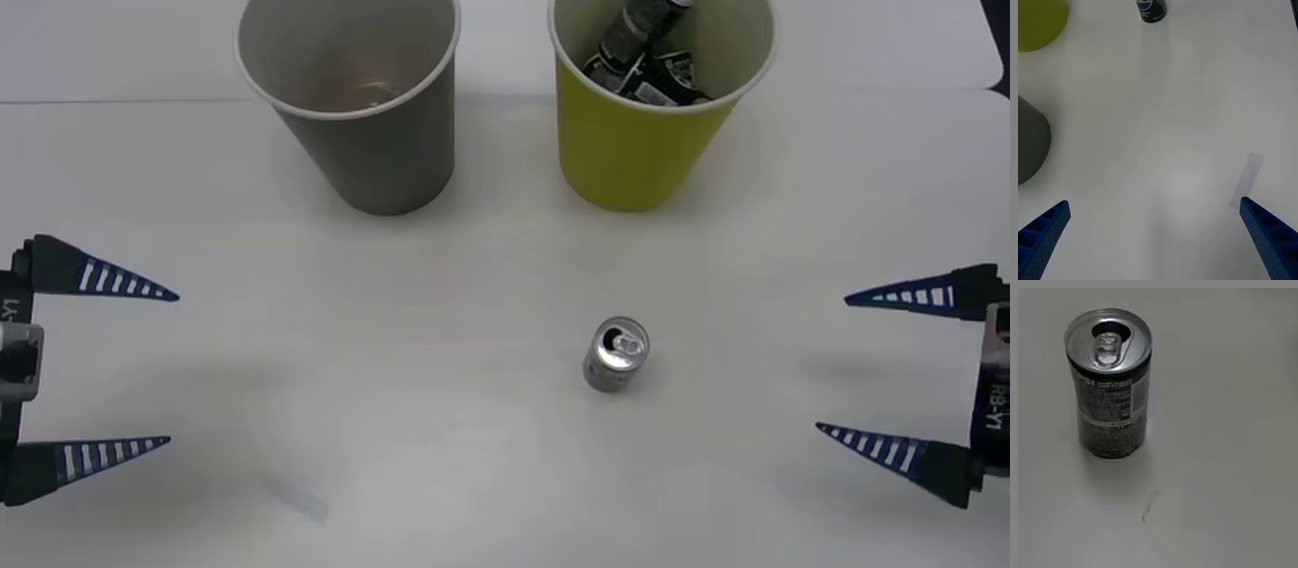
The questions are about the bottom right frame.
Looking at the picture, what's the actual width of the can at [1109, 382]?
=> Around 4.7 cm, I'd say.
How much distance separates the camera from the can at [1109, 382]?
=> Depth: 26.5 cm.
